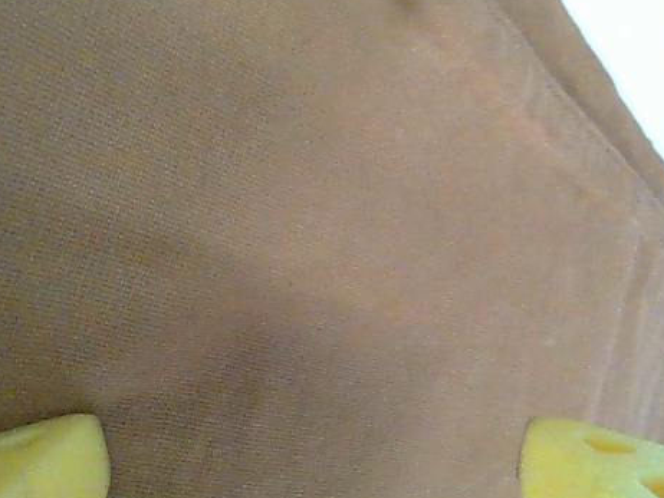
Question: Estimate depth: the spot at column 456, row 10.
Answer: ~137 mm

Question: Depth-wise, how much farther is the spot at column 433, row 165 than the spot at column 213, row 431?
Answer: ~30 mm

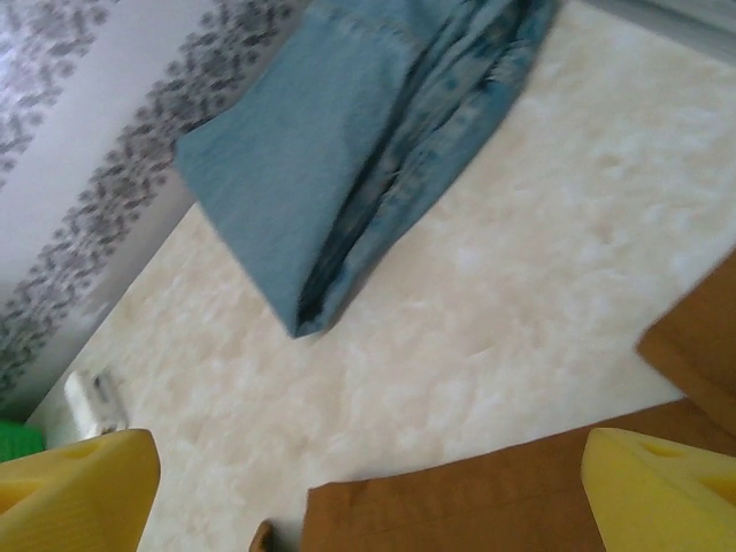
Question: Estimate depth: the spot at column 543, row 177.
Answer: ~307 mm

